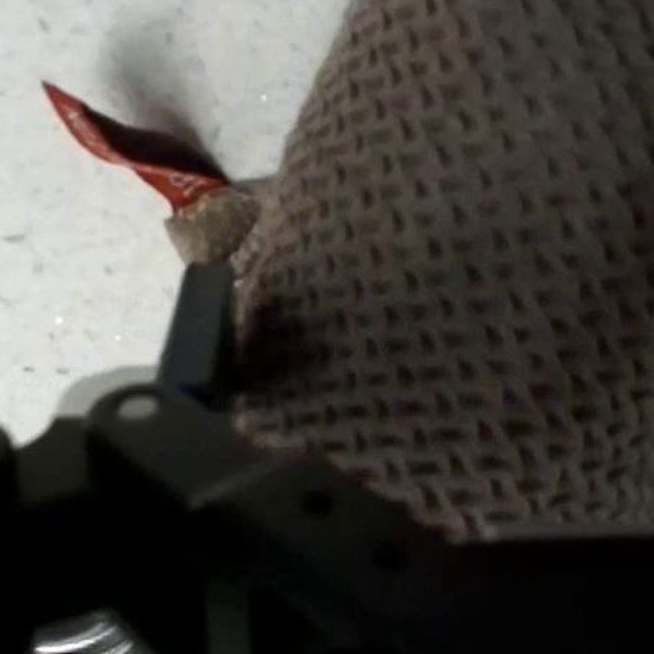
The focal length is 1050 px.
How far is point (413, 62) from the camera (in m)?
0.135
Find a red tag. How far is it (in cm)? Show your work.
Location: (161, 158)
Edge pixels: (45, 81), (206, 194)
Size in the image = sqrt((206 - 45)^2 + (194 - 81)^2) = 197 px
Physical size: about 3.7 cm
Depth = focal length * physical size / size in the image = 1050 * 3.7 / 197 = 19.7 cm
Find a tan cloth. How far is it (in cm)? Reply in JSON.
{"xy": [633, 65], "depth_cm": 12.7}
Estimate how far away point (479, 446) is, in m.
0.129
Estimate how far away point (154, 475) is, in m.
0.101
